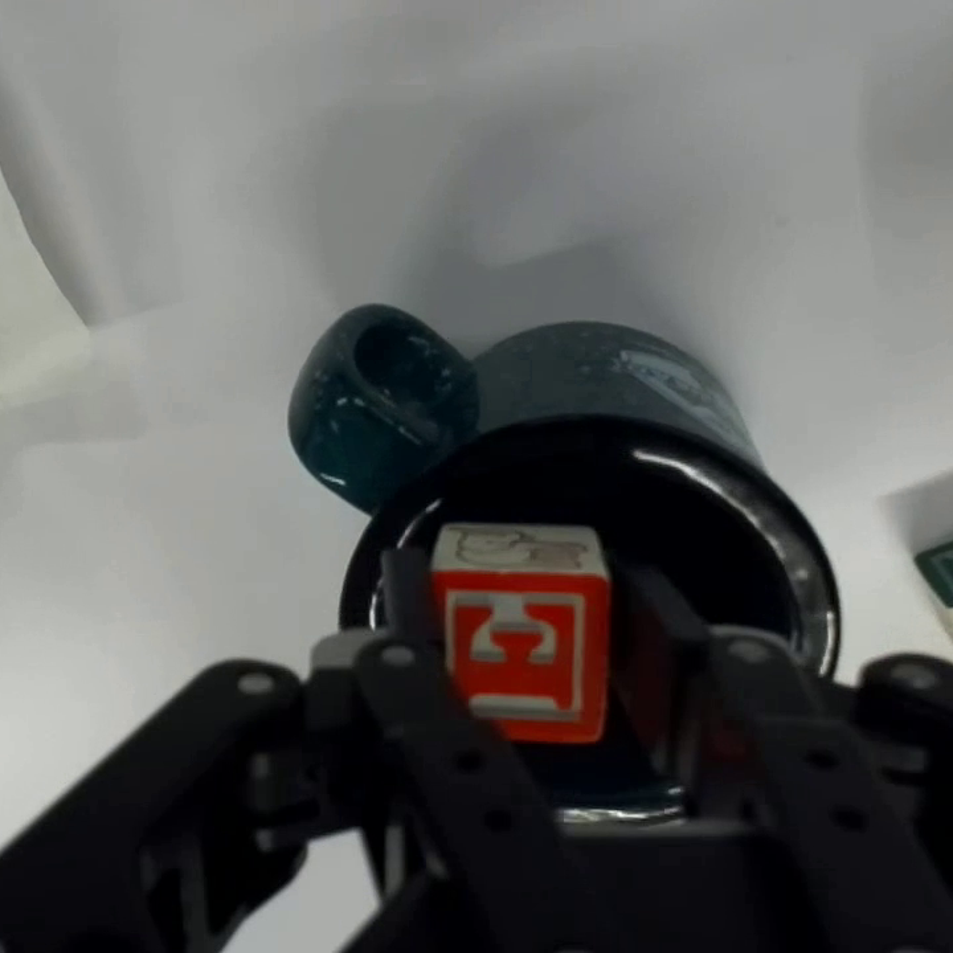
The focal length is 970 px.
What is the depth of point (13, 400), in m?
0.31
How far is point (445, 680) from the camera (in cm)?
12.2
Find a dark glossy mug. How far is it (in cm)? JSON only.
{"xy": [573, 428], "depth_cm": 18.9}
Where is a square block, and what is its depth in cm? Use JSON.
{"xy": [520, 577], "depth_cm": 16.1}
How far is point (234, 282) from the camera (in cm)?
28.8
